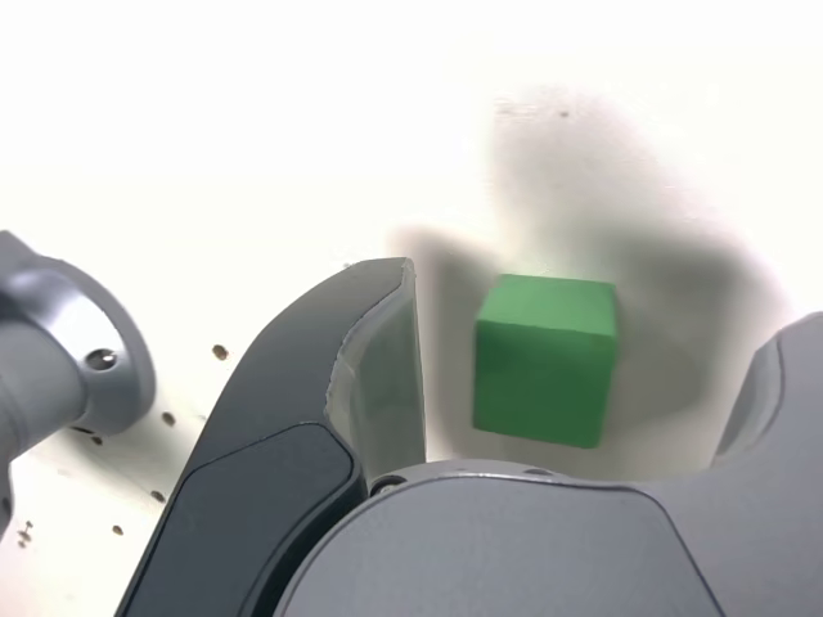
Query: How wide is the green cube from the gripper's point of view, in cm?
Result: 3.9 cm.
